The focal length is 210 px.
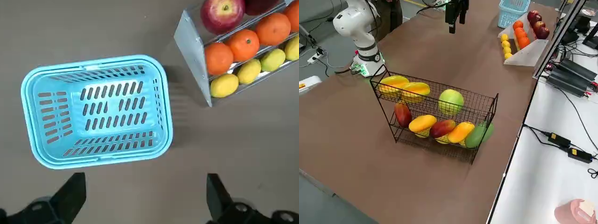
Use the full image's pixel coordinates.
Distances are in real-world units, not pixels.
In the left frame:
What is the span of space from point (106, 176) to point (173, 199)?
224mm

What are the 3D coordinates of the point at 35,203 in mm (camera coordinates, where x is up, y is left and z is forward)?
(-45, 56, 103)

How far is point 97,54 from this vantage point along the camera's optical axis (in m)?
0.62

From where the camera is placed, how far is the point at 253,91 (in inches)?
24.38

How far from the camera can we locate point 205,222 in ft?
2.21

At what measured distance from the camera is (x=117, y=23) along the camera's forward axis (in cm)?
60.9

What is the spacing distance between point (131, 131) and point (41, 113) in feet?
0.82

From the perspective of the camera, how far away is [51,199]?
11.2 cm

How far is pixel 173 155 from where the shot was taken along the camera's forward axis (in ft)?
2.13

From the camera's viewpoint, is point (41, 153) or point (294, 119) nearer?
point (41, 153)

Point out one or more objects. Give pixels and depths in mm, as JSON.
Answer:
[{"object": "basket", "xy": [97, 113], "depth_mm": 643}]

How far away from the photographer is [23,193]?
67.9cm

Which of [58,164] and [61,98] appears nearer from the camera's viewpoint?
[58,164]

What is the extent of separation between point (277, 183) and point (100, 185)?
0.57 metres

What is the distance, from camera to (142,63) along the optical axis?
0.45m

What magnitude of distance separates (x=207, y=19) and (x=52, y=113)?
0.43m

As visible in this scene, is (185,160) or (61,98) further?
(185,160)

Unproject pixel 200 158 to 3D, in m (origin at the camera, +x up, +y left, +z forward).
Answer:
(-0.149, -0.161, 0.650)
